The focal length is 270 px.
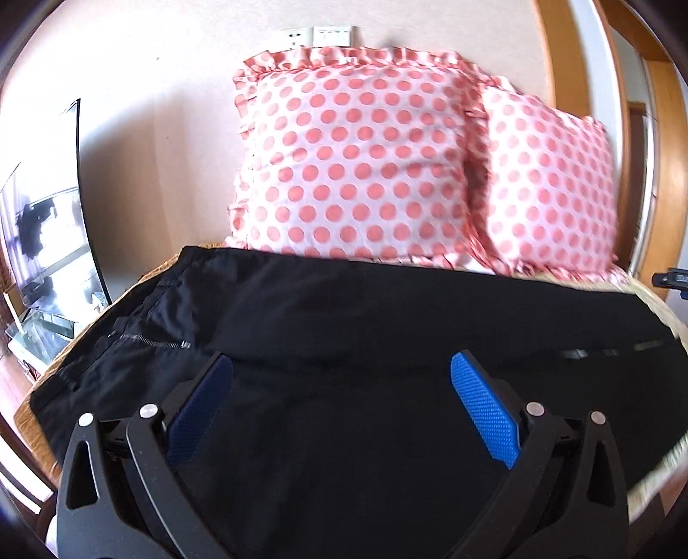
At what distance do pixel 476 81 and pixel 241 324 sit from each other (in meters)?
0.637

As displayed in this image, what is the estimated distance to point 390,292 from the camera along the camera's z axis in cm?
34.6

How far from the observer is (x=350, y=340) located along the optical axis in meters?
0.246

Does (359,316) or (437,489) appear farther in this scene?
(359,316)

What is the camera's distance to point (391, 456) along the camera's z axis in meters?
0.152

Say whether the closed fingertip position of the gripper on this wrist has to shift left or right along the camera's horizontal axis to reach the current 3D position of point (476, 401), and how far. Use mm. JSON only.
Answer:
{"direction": "right", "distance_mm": 50}

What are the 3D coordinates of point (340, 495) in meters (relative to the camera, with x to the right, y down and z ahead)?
(-0.002, 0.135, 0.127)

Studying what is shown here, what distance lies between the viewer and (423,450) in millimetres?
154

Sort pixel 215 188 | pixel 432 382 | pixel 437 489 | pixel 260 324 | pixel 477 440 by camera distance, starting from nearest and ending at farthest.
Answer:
pixel 437 489 → pixel 477 440 → pixel 432 382 → pixel 260 324 → pixel 215 188

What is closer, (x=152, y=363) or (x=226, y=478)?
(x=226, y=478)

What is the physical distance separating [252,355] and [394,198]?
0.332 metres

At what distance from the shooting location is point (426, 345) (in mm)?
247

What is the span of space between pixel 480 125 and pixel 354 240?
362 mm

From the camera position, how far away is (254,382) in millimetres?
210

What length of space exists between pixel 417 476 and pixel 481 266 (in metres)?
0.361

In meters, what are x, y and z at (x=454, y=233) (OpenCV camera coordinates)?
(0.199, -0.085, 0.441)

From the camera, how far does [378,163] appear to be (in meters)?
0.415

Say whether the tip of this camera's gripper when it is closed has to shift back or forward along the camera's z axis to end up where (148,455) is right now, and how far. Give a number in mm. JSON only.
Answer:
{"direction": "back", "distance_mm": 88}

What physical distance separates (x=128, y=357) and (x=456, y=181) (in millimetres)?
569

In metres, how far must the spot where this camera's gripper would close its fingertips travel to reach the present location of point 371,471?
0.095

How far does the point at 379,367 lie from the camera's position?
0.228 meters

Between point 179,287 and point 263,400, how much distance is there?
0.834 ft

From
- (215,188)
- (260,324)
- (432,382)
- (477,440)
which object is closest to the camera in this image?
(477,440)

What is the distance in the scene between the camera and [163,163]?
53.7 centimetres

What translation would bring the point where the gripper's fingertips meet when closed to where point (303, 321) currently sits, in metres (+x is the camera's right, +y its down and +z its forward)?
(-0.041, 0.008, 0.143)

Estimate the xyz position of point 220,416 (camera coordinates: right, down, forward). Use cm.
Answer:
(-9.7, 10.8, 17.5)

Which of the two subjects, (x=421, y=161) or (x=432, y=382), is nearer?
(x=432, y=382)
